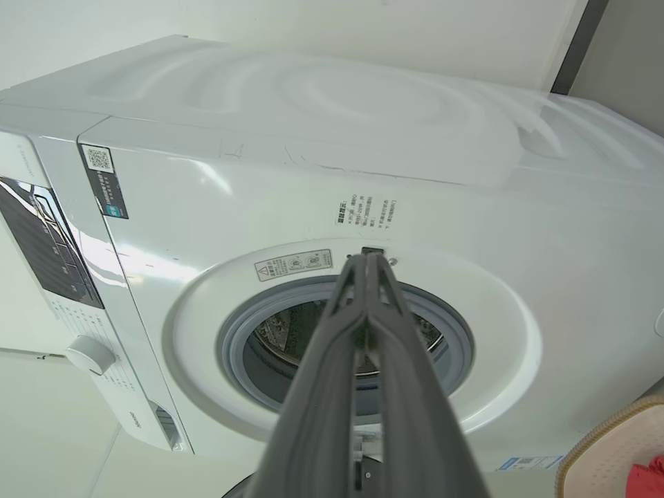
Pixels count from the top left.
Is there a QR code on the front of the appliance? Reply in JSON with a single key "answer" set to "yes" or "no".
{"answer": "yes"}
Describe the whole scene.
A white front-loading washing machine fills most of the view and appears turned on its side because of the camera angle. Its round opening is partly hidden behind the grey gripper fingers, and its control panel with a dial is at the left. Part of a tan-rimmed basket with something red in it shows in the bottom right corner.
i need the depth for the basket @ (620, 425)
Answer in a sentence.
The estimated depth of the basket @ (620, 425) from the camera is 379 millimeters.
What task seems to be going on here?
The gripper seems to be loading or unloading laundry at a washing machine.
